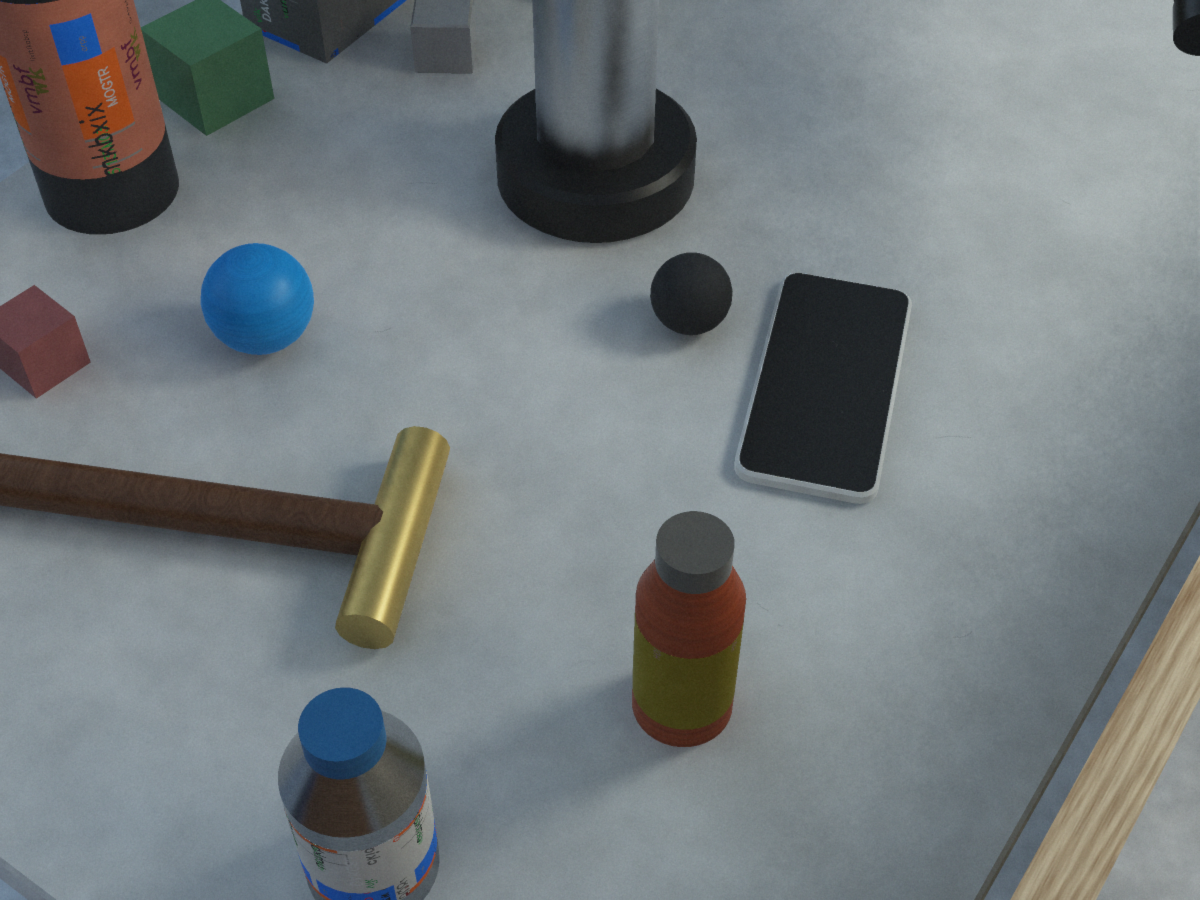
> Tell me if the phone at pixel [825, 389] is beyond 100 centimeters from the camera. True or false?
False
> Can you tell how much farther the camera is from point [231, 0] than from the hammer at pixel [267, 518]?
187.0 centimeters
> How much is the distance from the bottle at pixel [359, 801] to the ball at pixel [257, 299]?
30.9 centimeters
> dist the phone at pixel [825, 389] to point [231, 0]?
205.6 centimeters
